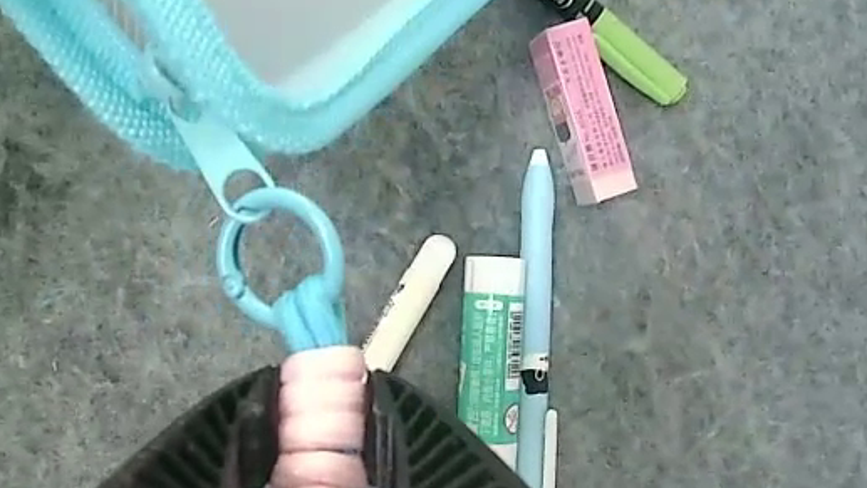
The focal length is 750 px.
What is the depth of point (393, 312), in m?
0.249
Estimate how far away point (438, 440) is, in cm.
11.3
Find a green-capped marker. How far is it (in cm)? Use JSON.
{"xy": [636, 62], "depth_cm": 26.7}
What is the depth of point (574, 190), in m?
0.268
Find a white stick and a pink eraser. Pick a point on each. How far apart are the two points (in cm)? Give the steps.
White stick: pixel (410, 302), depth ≈ 25.0 cm
Pink eraser: pixel (565, 57), depth ≈ 25.7 cm
Gap in the image plane ≈ 9.8 cm
Depth gap = 25.7 − 25.0 = 0.7 cm
Distance = √(gap in the image plane² + depth gap²) = √(9.8² + 0.7²) = 9.8 cm
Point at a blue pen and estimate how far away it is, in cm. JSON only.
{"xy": [539, 200], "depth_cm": 26.1}
